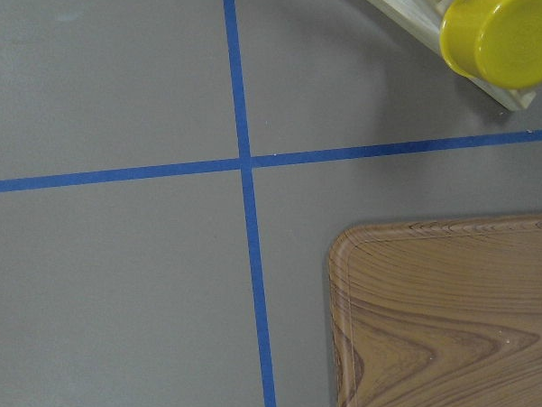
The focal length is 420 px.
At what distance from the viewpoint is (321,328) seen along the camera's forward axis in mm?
371

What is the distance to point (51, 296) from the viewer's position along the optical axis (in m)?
0.36

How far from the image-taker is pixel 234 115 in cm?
37.3

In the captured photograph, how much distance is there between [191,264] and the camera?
36.7 cm

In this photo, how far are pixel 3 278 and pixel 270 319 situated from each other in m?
0.23

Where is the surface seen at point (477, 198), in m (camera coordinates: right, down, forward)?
(0.189, -0.005, 0.383)

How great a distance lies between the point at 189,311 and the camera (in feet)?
1.20

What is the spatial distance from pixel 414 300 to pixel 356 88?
194 mm

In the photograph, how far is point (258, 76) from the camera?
375 mm

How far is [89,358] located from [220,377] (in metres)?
0.11

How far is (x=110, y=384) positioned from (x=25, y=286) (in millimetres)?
112

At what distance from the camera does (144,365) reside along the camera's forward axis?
36.2cm

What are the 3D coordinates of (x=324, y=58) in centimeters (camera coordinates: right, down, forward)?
(4.8, -13.1, 37.9)

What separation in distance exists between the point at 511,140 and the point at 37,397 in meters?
0.48

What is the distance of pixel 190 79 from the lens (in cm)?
37.2

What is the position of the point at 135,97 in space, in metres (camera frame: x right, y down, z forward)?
(-0.119, -0.093, 0.369)

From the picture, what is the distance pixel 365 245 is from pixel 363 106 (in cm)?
12.5

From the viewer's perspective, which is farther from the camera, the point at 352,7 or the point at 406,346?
the point at 352,7

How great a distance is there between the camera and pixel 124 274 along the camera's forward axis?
36.4cm
